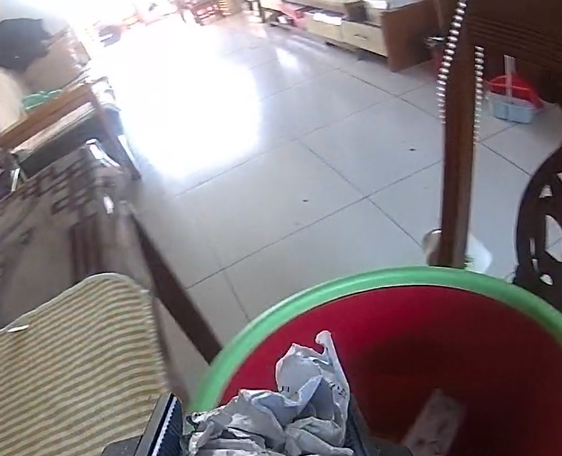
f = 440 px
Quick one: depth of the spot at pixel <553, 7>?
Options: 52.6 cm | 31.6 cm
31.6 cm
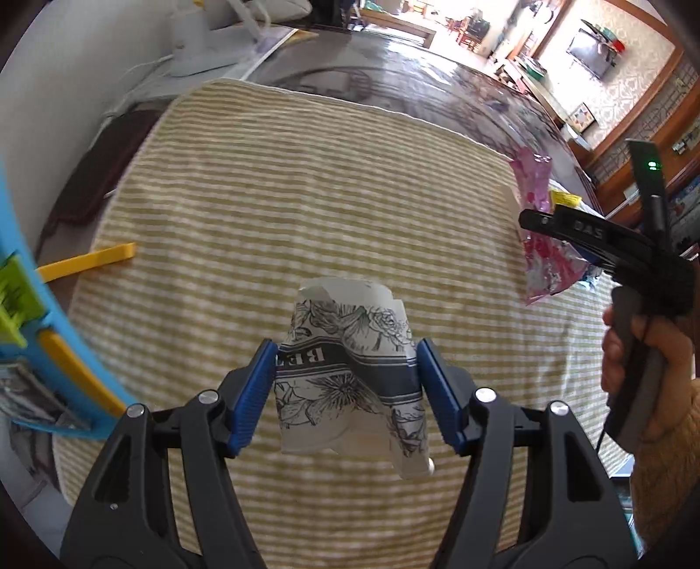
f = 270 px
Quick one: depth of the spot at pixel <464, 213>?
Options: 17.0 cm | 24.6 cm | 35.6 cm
24.6 cm
